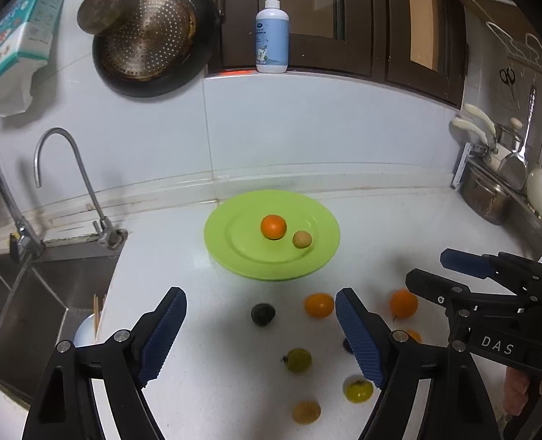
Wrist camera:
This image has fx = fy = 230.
1. Which sits in front relative to the camera, the surface at (78, 197) or the surface at (392, 321)?
the surface at (392, 321)
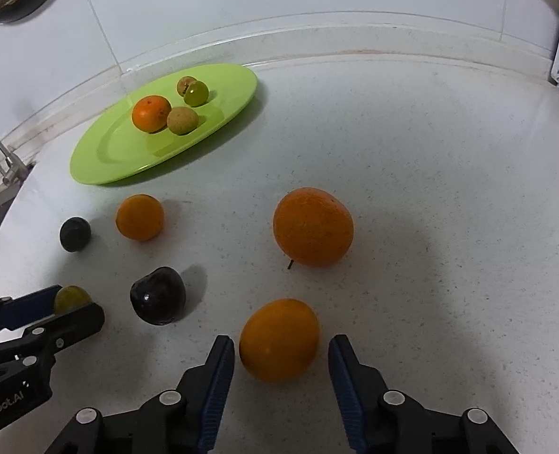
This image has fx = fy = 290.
2. Which sits in front relative to the camera, the surface at (438, 353) or the surface at (489, 107)?
the surface at (438, 353)
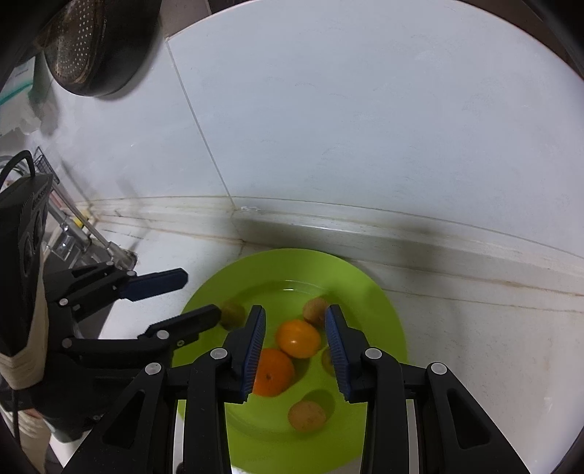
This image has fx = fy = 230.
3. Which sits in front relative to the camera, the surface at (254, 251) or the surface at (255, 158)?
the surface at (255, 158)
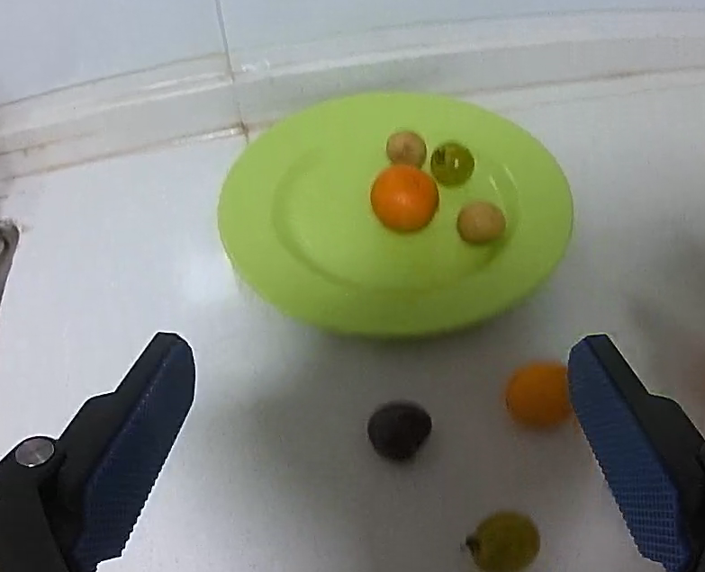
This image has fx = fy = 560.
4. Which sits in front relative to the camera, the surface at (564, 38) or the surface at (630, 249)?
the surface at (630, 249)
